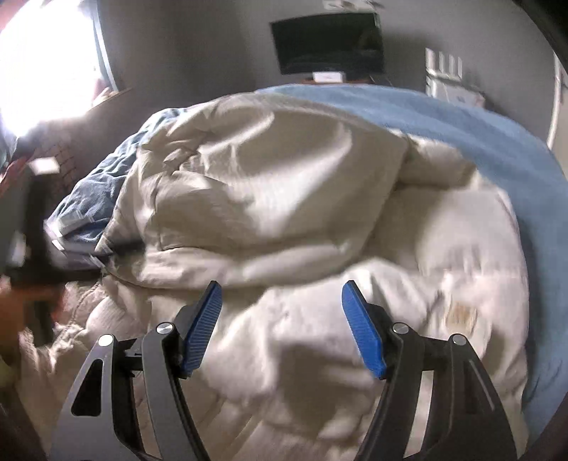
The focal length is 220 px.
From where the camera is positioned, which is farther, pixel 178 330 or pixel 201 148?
pixel 201 148

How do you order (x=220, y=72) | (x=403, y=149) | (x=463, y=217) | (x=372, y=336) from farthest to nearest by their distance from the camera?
(x=220, y=72) > (x=403, y=149) > (x=463, y=217) > (x=372, y=336)

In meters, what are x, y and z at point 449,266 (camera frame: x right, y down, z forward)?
(0.140, 0.030, 0.142)

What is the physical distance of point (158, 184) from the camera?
17.6 centimetres

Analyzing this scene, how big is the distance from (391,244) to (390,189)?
0.053 meters

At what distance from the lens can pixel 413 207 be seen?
7.25 inches

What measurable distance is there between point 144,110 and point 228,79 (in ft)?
2.414

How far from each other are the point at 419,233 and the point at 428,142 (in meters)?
0.133

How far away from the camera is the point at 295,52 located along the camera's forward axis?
3.439 ft

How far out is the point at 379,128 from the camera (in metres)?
0.186

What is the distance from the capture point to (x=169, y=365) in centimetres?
5.3

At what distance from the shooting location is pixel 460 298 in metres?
0.125

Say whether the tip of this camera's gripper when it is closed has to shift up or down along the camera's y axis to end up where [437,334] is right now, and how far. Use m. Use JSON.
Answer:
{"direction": "down", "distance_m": 0.035}

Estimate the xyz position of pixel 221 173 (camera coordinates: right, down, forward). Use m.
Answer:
(-0.053, -0.050, 0.181)

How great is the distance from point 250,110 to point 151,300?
0.206 meters

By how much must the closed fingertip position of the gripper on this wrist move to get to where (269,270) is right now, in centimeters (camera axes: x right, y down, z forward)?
(-1.0, -0.9, 2.0)

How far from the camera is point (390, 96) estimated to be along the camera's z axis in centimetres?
38.1

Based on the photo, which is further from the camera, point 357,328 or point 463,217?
point 463,217

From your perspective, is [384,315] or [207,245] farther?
[207,245]

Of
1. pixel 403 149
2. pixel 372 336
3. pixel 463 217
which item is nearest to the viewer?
pixel 372 336

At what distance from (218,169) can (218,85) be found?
1.855 meters

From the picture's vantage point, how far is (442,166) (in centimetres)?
19.5

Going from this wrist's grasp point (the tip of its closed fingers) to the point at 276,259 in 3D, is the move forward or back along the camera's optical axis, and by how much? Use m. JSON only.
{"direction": "forward", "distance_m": 0.023}

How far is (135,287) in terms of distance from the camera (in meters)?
0.169

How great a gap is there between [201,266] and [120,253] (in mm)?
105

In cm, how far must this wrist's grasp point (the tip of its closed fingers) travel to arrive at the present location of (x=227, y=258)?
5.4

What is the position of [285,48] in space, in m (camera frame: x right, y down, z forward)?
(0.022, -1.179, 1.039)
